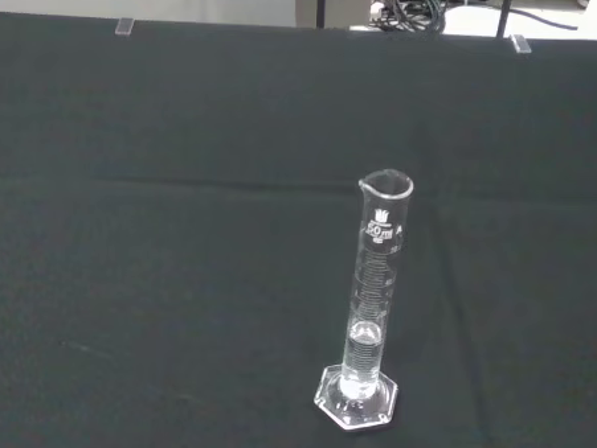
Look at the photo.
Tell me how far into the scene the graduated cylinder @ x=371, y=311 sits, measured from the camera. 0.515 meters.
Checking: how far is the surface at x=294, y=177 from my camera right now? 0.792 meters.
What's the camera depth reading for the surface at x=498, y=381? 0.610 meters.
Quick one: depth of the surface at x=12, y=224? 0.716 meters.
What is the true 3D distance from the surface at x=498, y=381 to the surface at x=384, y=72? 0.466 meters.
